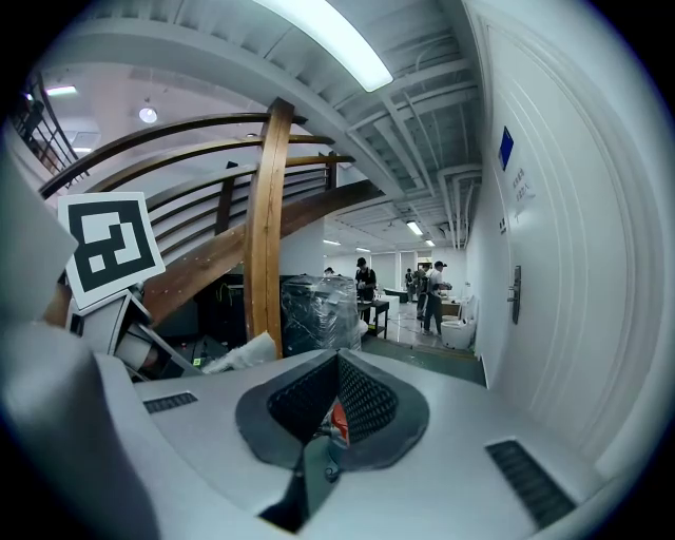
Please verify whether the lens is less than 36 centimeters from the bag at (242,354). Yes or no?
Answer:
yes
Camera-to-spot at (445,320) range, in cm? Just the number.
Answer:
305
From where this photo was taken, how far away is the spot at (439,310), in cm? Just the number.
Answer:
317
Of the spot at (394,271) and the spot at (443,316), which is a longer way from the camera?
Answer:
spot at (394,271)
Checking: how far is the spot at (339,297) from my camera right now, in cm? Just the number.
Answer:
134
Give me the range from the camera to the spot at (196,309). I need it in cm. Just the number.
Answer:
105
